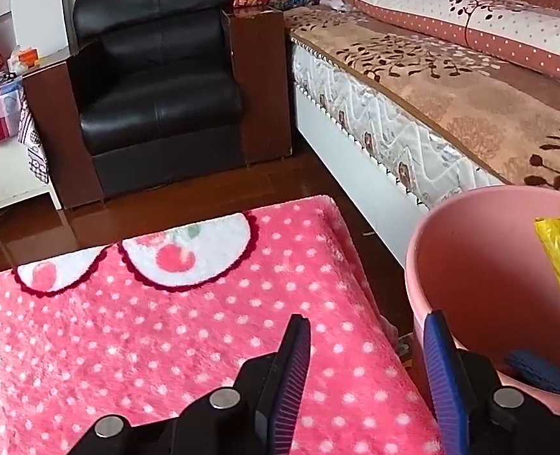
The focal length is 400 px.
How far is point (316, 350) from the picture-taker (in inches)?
9.55

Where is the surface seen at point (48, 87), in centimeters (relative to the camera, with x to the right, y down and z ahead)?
(-78.8, -43.7, 109.0)

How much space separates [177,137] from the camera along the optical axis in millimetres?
1291

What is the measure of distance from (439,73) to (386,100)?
4.57 inches

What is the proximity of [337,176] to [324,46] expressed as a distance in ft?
1.211

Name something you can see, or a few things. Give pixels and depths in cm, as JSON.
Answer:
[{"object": "pink dotted blanket", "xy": [107, 343], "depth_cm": 26.7}, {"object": "black armchair", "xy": [158, 93], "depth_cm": 123.9}, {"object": "bed", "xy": [526, 119], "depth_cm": 45.9}, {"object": "bin", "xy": [430, 236], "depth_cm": 27.8}]

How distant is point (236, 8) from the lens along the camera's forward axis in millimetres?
1453

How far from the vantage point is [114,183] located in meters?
1.336

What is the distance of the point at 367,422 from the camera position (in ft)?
0.640

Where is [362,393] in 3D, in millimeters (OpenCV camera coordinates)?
(44, 95, 209)

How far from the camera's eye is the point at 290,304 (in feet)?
0.903

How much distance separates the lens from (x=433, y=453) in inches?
6.62

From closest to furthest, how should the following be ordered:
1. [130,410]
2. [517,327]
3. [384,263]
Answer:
[130,410], [517,327], [384,263]

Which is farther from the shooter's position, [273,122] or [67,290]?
[273,122]

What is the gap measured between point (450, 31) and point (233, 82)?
720mm

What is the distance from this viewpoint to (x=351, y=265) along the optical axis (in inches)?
12.28

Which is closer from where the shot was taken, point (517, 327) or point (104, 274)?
point (104, 274)

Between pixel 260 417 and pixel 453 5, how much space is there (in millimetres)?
988
